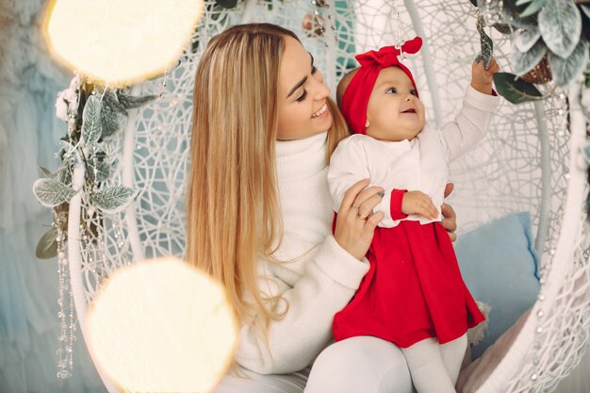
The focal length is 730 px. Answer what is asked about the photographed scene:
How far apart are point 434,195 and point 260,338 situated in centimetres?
44

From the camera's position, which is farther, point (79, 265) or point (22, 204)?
point (22, 204)

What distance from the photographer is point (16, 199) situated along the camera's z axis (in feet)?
6.86

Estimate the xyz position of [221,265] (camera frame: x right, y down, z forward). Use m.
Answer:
(-0.15, 0.14, 1.46)

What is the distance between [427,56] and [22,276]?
4.34 ft

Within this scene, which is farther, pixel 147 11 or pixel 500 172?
pixel 500 172

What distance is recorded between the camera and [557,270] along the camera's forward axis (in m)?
1.03

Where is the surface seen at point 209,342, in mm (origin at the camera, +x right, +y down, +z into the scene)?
(-172, 294, 1459)

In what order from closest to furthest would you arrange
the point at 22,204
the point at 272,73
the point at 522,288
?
the point at 272,73, the point at 522,288, the point at 22,204

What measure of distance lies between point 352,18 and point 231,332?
106 centimetres

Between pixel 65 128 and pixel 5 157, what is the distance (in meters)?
0.19

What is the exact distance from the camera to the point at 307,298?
1.38m

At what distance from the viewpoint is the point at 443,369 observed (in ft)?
4.27

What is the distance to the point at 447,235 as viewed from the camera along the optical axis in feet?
4.58

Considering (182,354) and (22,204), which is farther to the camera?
(22,204)

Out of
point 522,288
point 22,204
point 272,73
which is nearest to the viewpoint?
point 272,73

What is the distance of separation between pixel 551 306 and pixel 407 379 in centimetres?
36

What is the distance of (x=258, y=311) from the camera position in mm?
1411

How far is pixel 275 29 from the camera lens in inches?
58.1

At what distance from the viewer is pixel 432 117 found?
2271 millimetres

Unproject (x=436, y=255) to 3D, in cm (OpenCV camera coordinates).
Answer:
(27, 11, 136)

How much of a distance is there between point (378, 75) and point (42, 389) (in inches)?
57.0

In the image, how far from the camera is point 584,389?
1.98 meters
